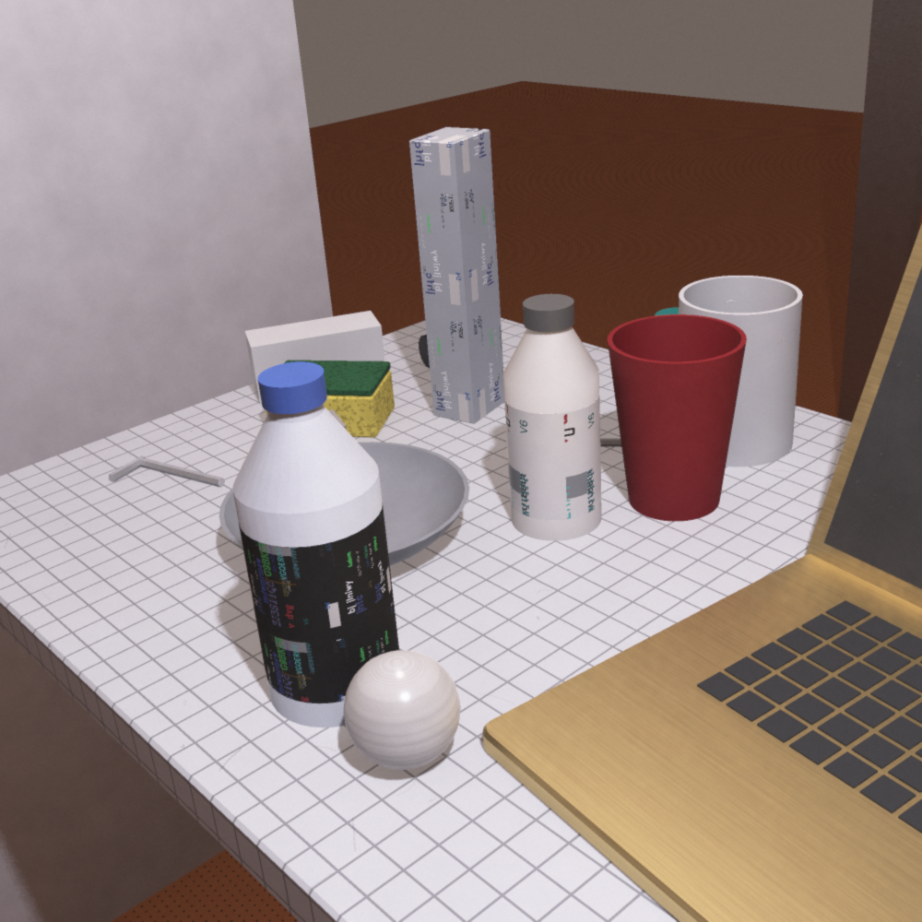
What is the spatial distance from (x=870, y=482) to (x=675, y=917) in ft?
0.929

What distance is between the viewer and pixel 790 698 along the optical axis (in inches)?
21.57

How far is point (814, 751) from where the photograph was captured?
1.682 ft

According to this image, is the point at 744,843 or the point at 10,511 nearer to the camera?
the point at 744,843

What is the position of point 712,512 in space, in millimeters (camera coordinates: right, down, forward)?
(160, 33, 733)

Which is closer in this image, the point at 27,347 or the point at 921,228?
the point at 921,228

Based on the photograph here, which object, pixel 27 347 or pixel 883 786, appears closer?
pixel 883 786

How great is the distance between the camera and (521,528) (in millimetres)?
725

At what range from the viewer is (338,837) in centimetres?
50.4

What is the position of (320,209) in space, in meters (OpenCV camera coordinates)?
(-0.532, -0.951, 4.363)

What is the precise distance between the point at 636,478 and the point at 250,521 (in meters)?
0.286

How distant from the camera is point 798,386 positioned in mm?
2602

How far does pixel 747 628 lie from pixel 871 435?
0.431 ft

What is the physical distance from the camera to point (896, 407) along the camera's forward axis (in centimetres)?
62.4

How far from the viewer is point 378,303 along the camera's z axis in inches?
131.05

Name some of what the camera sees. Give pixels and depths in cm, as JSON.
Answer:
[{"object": "bottle", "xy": [313, 549], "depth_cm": 52.5}]

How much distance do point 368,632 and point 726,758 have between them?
176mm

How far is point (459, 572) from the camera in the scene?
0.691m
